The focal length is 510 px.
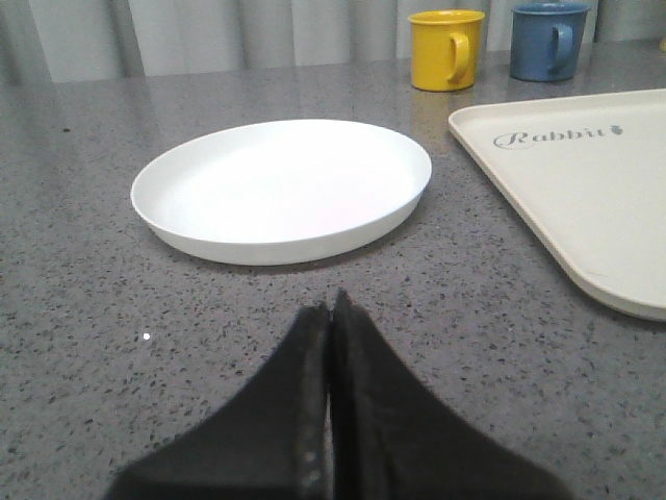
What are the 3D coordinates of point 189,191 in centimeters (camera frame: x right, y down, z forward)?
(-9.9, -2.5, 35.2)

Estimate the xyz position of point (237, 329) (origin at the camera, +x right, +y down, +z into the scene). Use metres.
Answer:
(-0.042, 0.045, 0.223)

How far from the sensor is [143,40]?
66.5cm

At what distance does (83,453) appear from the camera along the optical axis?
172mm

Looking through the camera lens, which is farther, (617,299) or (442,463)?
(617,299)

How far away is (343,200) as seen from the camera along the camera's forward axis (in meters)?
0.325

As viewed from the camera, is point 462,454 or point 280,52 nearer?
point 462,454

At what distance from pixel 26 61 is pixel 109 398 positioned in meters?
0.660

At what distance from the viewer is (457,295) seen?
234mm

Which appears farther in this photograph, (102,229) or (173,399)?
(102,229)

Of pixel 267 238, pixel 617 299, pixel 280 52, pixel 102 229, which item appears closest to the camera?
pixel 617 299

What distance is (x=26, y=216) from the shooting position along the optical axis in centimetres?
33.8

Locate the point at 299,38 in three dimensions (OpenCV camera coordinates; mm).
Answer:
(-46, -248, 675)

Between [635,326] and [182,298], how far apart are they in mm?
198

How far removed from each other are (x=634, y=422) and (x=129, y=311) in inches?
8.19

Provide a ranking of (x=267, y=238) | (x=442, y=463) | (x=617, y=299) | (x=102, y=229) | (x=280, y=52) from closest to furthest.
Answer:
1. (x=442, y=463)
2. (x=617, y=299)
3. (x=267, y=238)
4. (x=102, y=229)
5. (x=280, y=52)

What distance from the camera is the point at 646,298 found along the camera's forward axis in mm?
221

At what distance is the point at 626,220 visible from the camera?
27.6 cm

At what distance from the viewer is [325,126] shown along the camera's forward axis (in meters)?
0.402

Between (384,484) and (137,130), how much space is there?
1.578 ft

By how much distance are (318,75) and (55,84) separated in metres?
0.354

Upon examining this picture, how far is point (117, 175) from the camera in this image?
0.392 m

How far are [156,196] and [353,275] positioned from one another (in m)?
0.151
